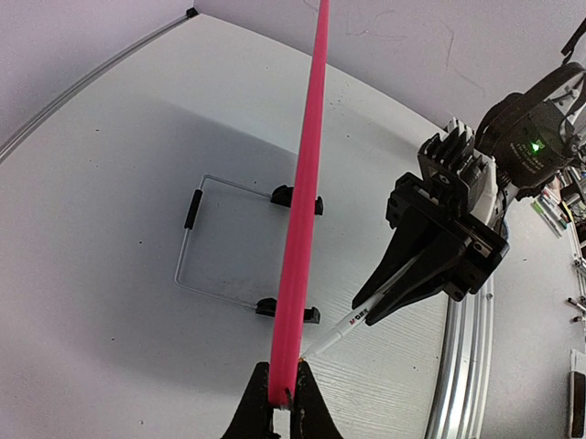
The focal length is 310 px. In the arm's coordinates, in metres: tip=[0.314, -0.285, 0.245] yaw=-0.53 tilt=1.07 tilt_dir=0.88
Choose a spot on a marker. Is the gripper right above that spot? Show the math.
Marker: pixel (354, 317)
Going straight down, the gripper lands at: (221, 389)
Error right in the image ≈ 0.071 m
Error up in the image ≈ 0.044 m
Image right, in the arm's axes = (cos(yaw), sin(yaw)) = (cos(-0.53), sin(-0.53)) = (0.863, -0.506)
Image up, in the arm's axes = (-sin(yaw), cos(yaw)) = (0.506, 0.863)
Move = error right × image right + error up × image up = 0.071 × (0.863, -0.506) + 0.044 × (0.506, 0.863) = (0.084, 0.002) m
Target = tip + move = (0.314, -0.285) + (0.084, 0.002) = (0.398, -0.283) m
Distance to move = √(0.084² + 0.002²) = 0.084 m
Lined up (within 0.02 m)? 0.084 ≥ 0.02, so no
